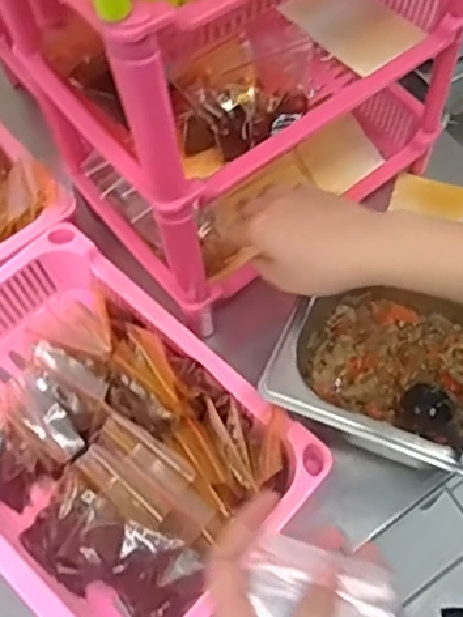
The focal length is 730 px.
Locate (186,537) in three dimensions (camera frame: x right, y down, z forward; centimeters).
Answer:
(-2.8, 15.4, 54.1)

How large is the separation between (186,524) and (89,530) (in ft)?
0.223

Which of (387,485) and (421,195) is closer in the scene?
(387,485)

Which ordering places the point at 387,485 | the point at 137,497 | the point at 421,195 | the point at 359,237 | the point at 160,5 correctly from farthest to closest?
1. the point at 421,195
2. the point at 387,485
3. the point at 137,497
4. the point at 359,237
5. the point at 160,5

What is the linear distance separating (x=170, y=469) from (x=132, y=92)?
0.866 feet

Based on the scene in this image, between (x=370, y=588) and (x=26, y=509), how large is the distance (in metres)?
0.297

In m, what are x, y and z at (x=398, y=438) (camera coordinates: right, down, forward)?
(0.112, 0.086, 0.495)

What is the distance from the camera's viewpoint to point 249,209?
1.791 feet

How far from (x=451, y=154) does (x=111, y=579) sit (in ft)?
1.527

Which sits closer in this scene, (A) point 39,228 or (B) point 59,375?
(B) point 59,375

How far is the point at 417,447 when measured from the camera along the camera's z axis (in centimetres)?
49.1

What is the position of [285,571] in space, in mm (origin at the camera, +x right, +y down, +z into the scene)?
(30, 135, 404)

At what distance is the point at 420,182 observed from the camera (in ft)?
2.287

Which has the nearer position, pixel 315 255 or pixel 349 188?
pixel 315 255

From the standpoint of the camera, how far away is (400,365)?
604mm

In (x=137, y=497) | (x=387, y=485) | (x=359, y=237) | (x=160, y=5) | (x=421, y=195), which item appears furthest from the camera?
(x=421, y=195)

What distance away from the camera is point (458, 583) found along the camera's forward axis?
1.387 meters

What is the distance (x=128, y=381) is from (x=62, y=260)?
133 millimetres

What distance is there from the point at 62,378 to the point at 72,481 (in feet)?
0.242

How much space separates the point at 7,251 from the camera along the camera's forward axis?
25.27 inches

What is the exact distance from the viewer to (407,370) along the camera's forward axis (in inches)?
23.95

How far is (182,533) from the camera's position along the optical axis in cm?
54.0

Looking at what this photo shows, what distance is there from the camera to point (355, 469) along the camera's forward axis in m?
0.614
